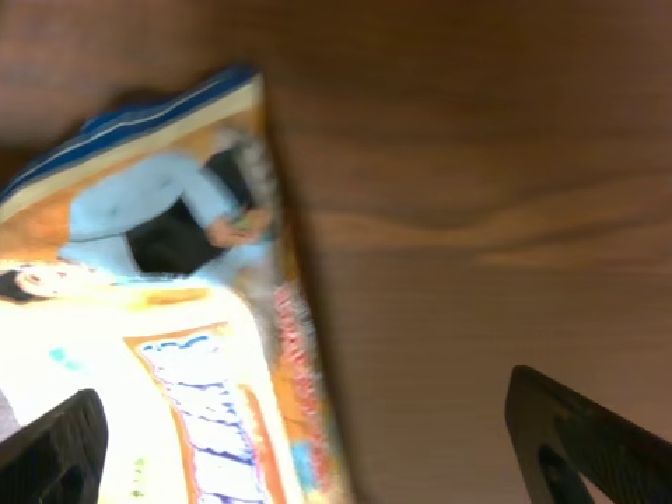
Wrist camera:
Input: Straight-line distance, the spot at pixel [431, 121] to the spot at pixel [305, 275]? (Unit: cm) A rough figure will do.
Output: about 8 centimeters
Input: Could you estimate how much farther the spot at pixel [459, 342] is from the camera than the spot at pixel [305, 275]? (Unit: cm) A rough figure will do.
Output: about 3 centimeters
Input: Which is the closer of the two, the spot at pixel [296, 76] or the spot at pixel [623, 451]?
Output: the spot at pixel [623, 451]
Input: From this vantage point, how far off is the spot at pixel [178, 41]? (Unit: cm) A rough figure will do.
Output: about 16 centimeters
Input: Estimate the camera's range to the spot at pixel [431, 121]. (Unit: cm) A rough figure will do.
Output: about 20 centimeters
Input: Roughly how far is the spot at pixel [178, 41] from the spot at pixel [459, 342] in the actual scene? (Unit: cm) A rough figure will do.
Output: about 18 centimeters
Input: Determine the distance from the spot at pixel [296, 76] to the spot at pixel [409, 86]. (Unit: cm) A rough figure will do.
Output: about 5 centimeters
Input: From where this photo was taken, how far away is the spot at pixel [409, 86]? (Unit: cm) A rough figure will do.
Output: about 19 centimeters
